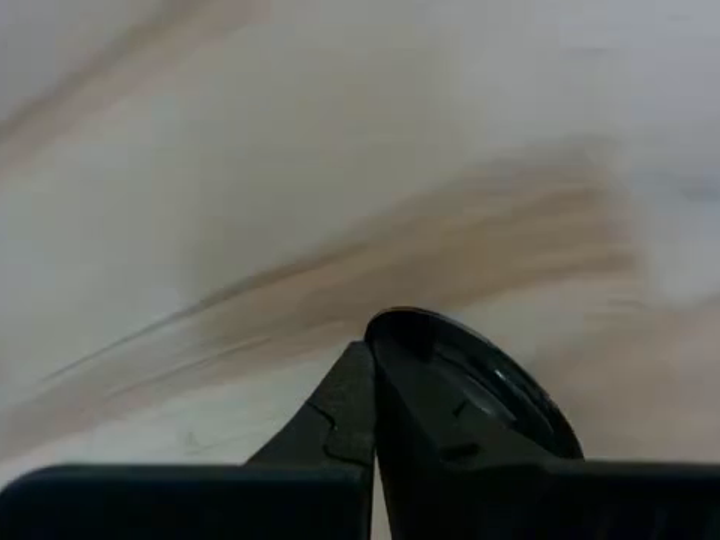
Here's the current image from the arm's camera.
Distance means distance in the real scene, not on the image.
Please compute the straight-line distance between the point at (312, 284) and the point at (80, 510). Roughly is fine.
approximately 7 cm
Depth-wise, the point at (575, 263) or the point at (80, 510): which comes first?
the point at (80, 510)
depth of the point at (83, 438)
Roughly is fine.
approximately 12 cm
